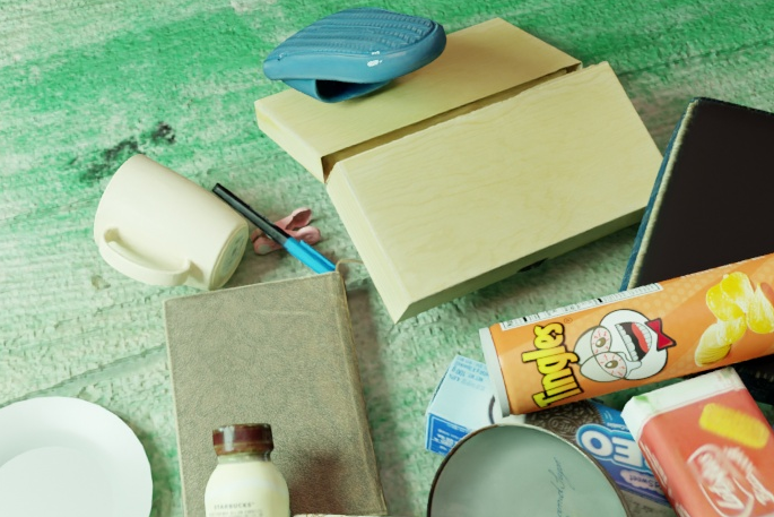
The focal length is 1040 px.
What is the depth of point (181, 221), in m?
0.778
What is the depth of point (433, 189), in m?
0.783
